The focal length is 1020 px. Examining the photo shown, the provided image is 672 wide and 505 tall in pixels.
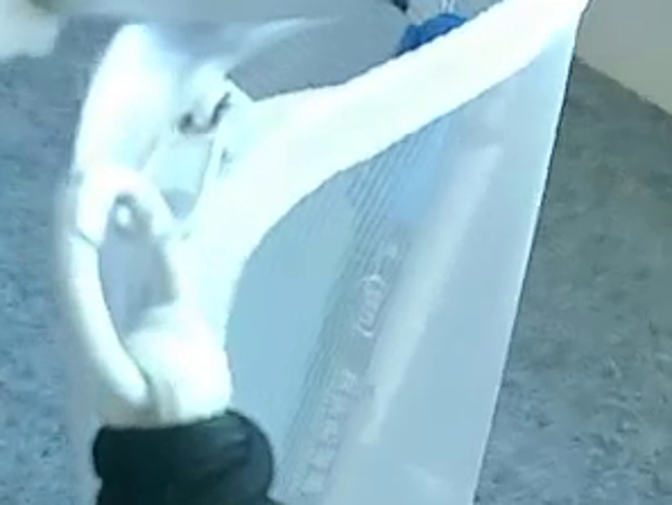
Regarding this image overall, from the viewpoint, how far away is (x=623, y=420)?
0.381 meters

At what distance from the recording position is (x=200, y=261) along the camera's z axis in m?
0.108

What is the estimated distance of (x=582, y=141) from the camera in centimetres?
51.9

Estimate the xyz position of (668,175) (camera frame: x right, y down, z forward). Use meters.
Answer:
(0.161, -0.037, 0.511)

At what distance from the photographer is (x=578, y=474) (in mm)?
356

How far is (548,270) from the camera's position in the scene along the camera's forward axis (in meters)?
0.437

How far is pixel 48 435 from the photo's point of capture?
32.4 centimetres

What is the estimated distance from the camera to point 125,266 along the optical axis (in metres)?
0.105

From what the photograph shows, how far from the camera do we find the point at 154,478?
9.8 cm

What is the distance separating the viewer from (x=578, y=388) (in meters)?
0.387
